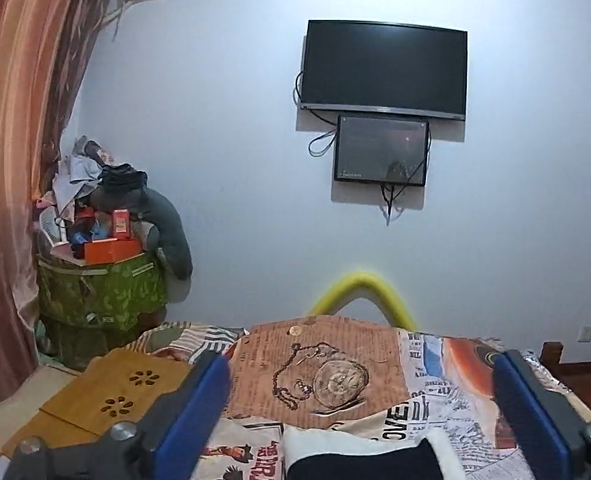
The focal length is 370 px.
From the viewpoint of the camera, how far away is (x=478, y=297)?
157.3 centimetres

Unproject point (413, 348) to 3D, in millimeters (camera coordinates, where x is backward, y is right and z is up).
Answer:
(-872, 293, -274)

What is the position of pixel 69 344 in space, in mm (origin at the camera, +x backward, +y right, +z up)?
(-1547, -1151, -491)

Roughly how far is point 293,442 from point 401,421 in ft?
0.736

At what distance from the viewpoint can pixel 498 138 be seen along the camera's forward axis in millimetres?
1448

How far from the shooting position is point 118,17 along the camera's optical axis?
1.693 meters

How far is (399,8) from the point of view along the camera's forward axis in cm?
143.6

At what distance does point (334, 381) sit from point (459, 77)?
133.9 cm

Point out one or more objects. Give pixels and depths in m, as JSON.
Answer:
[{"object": "yellow padded rail", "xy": [357, 283], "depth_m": 1.641}, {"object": "bamboo lap tray", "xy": [119, 398], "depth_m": 0.715}, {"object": "newspaper-print bedspread", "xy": [336, 392], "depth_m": 0.751}]

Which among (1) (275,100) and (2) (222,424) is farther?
(1) (275,100)

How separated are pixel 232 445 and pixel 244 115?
1.425 metres

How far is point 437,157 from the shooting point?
151.5cm

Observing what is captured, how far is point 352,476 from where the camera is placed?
37.6 centimetres

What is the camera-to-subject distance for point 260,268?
1735mm

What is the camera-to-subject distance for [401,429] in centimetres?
57.1

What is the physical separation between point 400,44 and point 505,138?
640mm

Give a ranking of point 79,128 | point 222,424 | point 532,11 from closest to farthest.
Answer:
point 222,424
point 532,11
point 79,128

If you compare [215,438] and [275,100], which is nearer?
[215,438]
